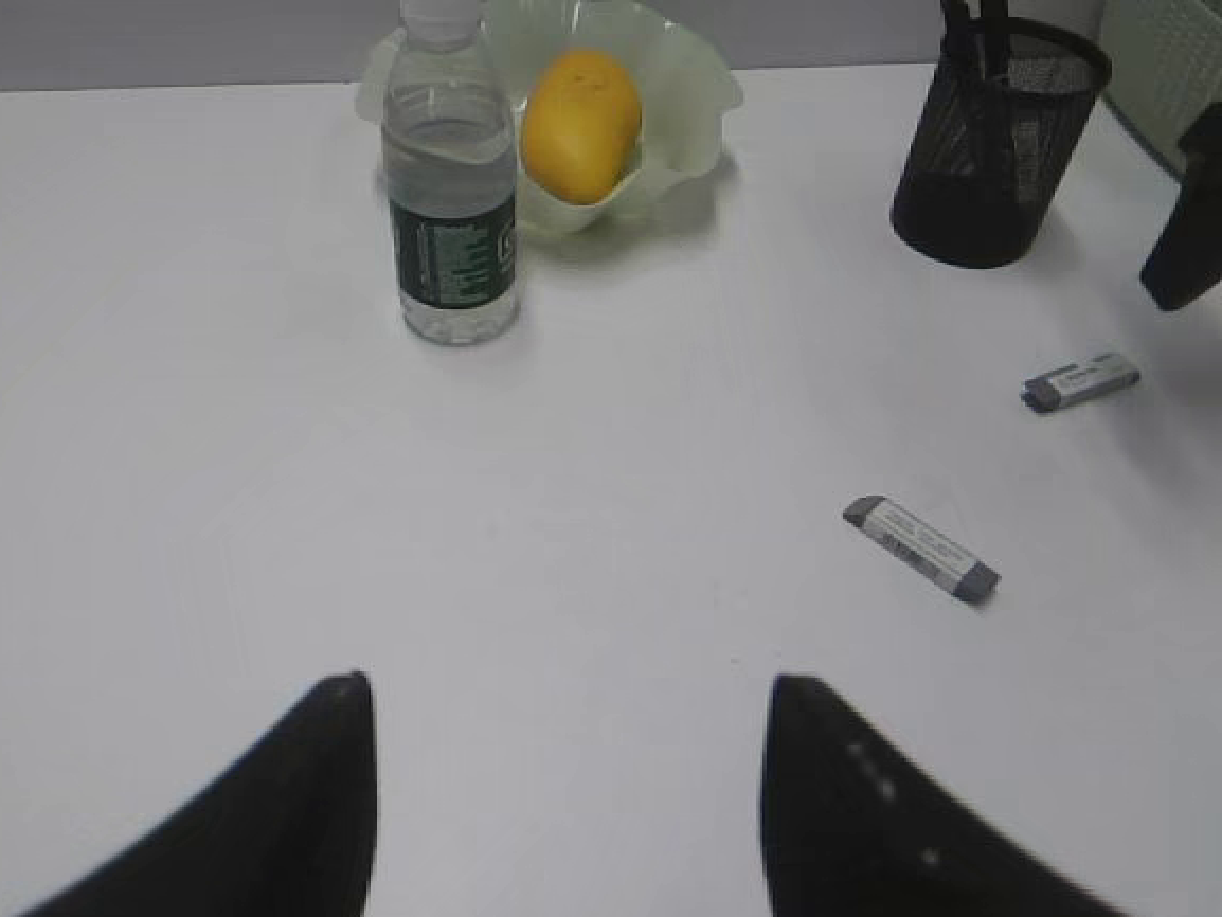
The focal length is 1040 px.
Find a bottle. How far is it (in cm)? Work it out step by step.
Pixel: (447, 132)
Endpoints: (384, 172), (515, 172)
Apparent span = 515 − 384 = 131 px
Physical span ≈ 5.7 cm
Depth = focal length × physical span ÷ apparent span = 1040 × 5.7 ÷ 131 = 45.3 cm
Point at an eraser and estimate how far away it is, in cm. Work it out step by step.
Pixel: (951, 566)
Endpoints: (853, 501), (990, 593)
Apparent span = √((990 − 853)² + (593 − 501)²) = 165 px
Physical span ≈ 6.4 cm
Depth = focal length × physical span ÷ apparent span = 1040 × 6.4 ÷ 165 = 40.3 cm
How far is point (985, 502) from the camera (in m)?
0.453
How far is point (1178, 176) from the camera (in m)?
0.623
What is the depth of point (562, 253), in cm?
57.0
